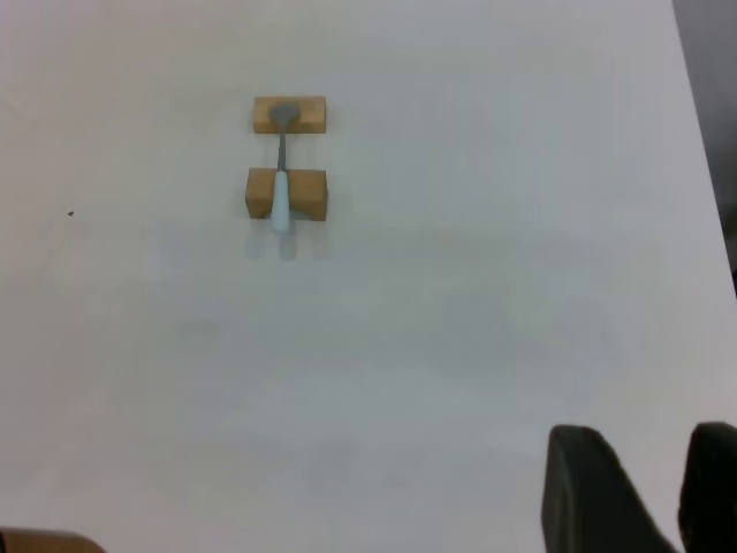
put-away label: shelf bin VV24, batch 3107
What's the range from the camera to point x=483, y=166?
576mm
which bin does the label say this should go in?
it should go in bin VV24.
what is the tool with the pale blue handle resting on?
two wooden blocks
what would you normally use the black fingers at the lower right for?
gripping and picking things up
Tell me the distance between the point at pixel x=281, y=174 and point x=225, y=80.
150mm
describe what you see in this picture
a small tool with a grey head and a pale blue handle lies across two wooden blocks on a mostly empty whitish table, with black gripper fingers at the lower right.
